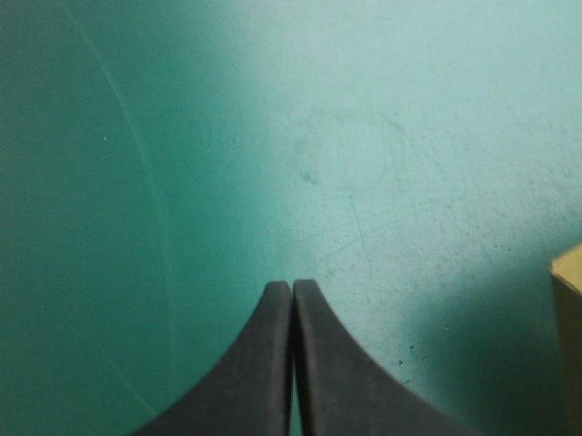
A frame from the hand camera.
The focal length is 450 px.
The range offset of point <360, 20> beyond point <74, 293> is 8 cm.
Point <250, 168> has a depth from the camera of 36 cm.
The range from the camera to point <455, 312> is 33 cm.
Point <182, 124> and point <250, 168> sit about 7 cm from each other.
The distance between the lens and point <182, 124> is 38 cm.
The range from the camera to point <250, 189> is 36 cm.
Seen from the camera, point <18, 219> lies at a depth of 35 cm.
